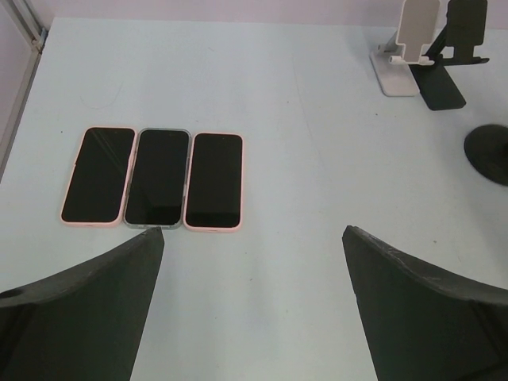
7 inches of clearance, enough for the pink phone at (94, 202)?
yes
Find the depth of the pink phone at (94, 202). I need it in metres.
0.390 metres
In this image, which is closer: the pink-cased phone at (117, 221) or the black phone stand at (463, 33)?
the pink-cased phone
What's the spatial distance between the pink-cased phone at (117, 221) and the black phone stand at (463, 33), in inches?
22.8 inches
